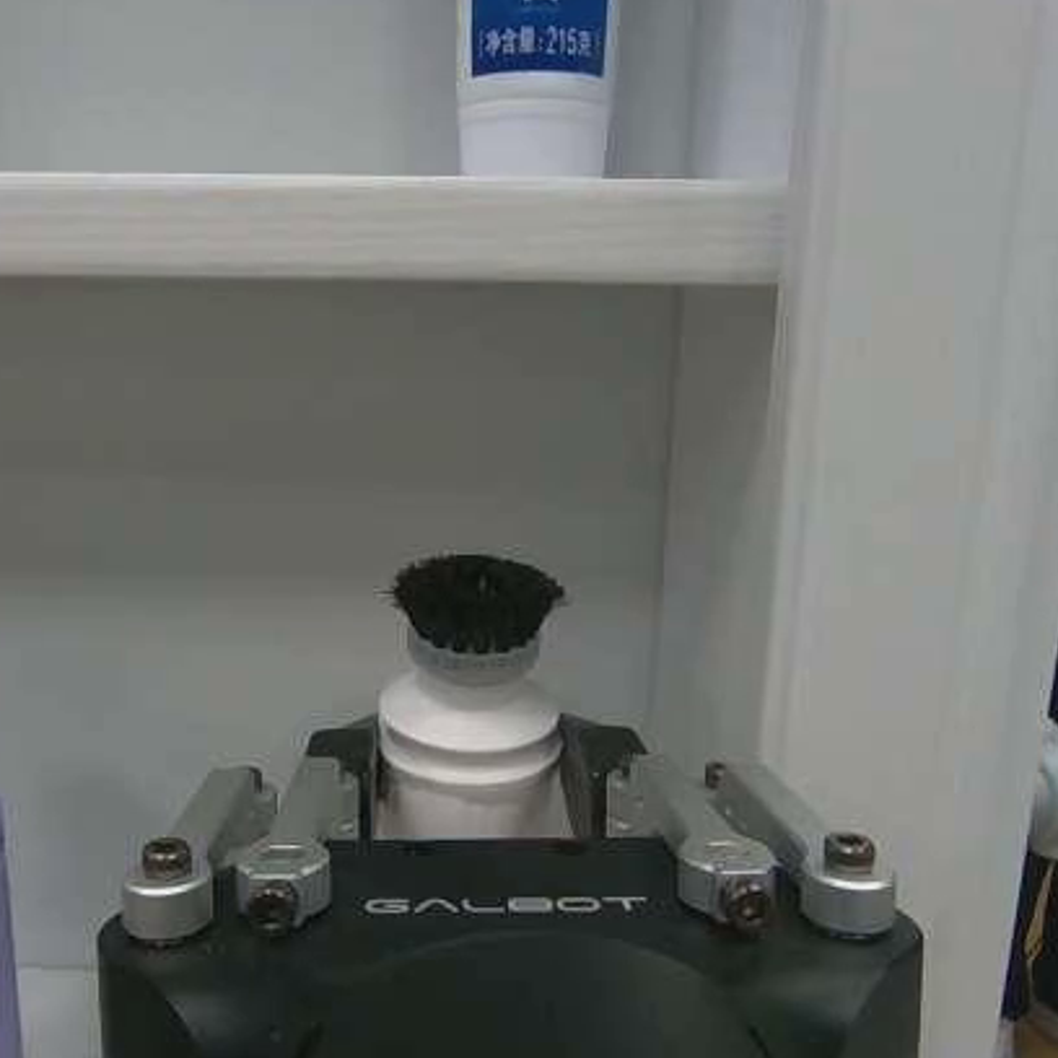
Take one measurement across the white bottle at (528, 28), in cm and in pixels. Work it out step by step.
True span ≈ 3.2 cm
Edge pixels: (460, 28), (615, 28)
Apparent span = 615 − 460 = 155 px
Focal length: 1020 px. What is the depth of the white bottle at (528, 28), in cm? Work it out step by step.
Distance = focal length × true span / apparent span = 1020 × 3.2 / 155 = 21.1 cm
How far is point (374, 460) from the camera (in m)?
0.28
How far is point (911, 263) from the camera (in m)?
0.15
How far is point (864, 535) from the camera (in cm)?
16.0
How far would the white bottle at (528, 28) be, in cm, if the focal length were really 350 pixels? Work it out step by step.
Distance = focal length × true span / apparent span = 350 × 3.2 / 155 = 7.2 cm
